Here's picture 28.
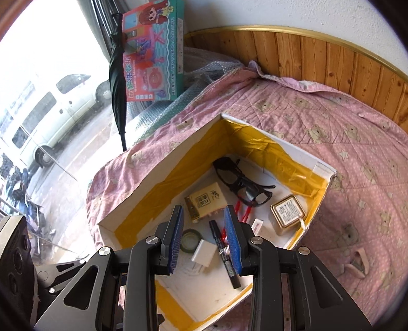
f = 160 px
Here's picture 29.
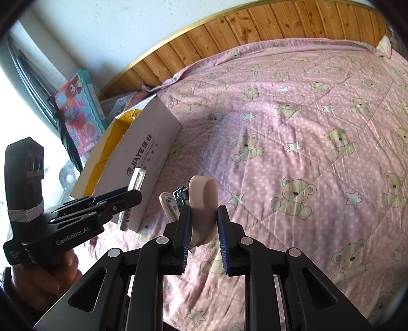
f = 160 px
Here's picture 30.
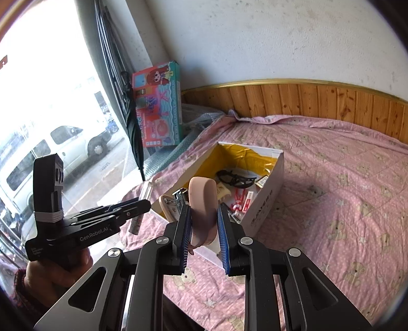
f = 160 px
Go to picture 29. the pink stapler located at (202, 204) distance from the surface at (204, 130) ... 11.3 inches.
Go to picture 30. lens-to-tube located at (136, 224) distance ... 7.9 inches.
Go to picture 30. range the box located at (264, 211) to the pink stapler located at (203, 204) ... 11.3 inches.
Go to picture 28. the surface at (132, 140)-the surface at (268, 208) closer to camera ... The surface at (268, 208).
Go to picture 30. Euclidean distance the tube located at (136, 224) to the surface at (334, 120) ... 30.8 inches.
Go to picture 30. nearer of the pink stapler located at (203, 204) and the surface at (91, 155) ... The pink stapler located at (203, 204).
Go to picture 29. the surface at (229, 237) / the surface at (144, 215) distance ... 11.0 inches.
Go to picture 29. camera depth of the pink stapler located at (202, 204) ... 4.5 inches.
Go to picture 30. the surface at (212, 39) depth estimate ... 25.0 inches.
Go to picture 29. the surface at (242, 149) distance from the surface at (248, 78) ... 11.7 inches.
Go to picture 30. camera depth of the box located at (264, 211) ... 13.7 inches.
